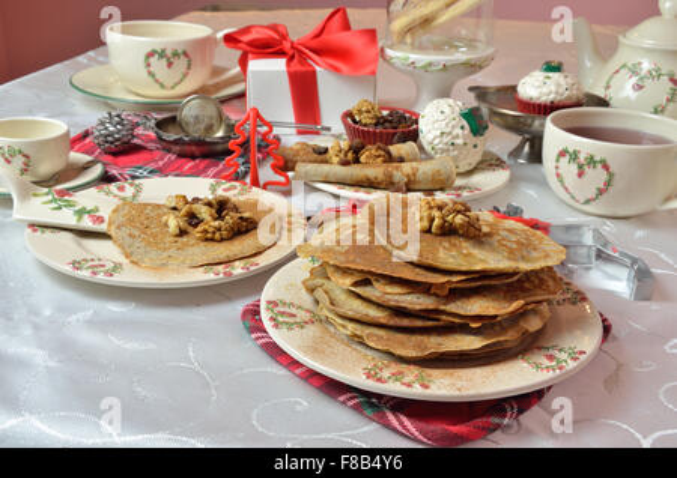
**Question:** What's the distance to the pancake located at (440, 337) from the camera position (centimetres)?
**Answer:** Approximately 65.0 centimetres.

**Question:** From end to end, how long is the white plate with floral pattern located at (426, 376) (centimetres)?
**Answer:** Approximately 18.6 centimetres.

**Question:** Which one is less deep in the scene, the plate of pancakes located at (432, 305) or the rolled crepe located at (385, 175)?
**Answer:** The plate of pancakes.

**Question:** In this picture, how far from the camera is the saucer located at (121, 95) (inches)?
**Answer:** Approximately 46.9 inches.

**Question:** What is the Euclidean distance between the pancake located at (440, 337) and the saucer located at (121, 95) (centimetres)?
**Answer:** Approximately 65.0 centimetres.

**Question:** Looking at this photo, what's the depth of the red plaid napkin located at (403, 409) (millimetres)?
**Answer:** Approximately 632 millimetres.

